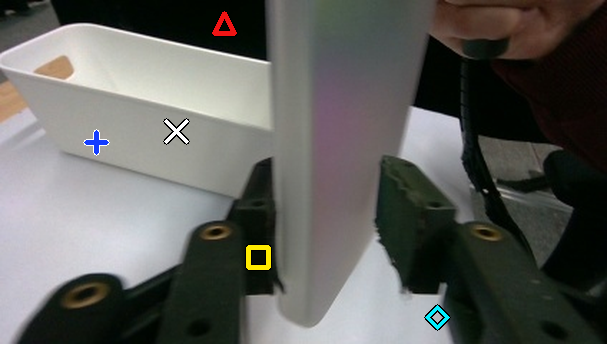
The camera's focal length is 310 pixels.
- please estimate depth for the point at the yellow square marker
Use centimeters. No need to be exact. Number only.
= 8
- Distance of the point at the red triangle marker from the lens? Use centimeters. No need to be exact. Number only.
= 92
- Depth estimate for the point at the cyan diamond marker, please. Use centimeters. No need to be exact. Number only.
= 24
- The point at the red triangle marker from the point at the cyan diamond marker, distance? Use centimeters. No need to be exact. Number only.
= 94
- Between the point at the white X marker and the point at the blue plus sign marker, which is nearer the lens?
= point at the white X marker
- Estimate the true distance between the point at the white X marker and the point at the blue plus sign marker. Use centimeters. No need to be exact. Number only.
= 9
